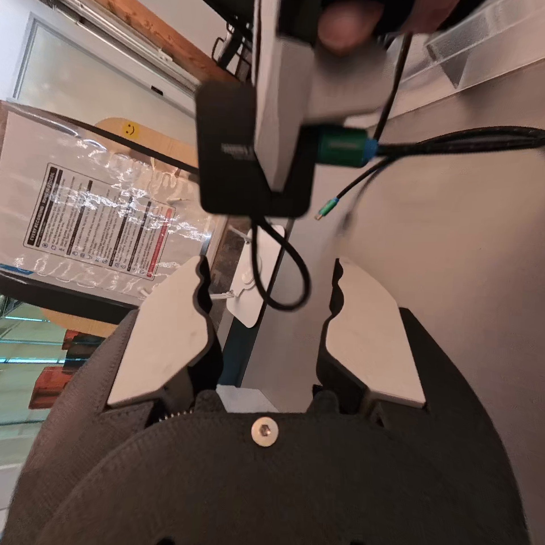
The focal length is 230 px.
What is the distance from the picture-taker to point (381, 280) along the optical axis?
0.902ft

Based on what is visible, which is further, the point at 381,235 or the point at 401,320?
the point at 381,235

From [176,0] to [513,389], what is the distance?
18.751 feet

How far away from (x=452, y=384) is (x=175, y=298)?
9.6 centimetres

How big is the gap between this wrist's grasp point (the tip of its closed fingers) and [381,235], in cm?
20.4

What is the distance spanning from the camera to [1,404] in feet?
10.161

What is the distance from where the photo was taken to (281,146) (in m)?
0.101

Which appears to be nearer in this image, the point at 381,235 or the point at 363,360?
the point at 363,360

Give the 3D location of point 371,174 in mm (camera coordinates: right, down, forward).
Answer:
(141, -140, 326)

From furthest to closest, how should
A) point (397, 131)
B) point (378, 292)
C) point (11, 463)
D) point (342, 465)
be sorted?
point (11, 463) → point (397, 131) → point (378, 292) → point (342, 465)

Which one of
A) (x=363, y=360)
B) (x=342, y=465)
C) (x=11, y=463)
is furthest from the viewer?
(x=11, y=463)

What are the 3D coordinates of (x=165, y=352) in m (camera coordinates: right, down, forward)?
(-0.033, 0.025, 0.072)

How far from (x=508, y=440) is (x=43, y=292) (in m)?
0.555

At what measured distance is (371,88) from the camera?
0.327ft

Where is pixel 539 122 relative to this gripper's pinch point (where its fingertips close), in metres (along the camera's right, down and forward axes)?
(0.229, -0.119, 0.051)

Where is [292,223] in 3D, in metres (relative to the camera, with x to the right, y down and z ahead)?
(0.040, -0.098, 0.455)

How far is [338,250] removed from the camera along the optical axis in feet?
1.118

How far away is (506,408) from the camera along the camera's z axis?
170mm

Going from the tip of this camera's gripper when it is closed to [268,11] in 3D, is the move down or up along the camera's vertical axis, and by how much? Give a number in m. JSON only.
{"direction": "up", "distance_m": 0.086}

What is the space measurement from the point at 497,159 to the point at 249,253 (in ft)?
1.430

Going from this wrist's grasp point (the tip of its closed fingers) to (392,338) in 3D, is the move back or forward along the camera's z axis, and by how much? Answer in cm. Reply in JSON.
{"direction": "back", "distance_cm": 6.8}

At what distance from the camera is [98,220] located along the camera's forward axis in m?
0.351

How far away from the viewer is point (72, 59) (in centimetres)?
281.1

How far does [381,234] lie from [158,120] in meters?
4.195

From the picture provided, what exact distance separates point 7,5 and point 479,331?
4731 millimetres

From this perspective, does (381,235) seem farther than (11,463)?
No

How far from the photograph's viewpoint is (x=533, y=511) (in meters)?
0.150
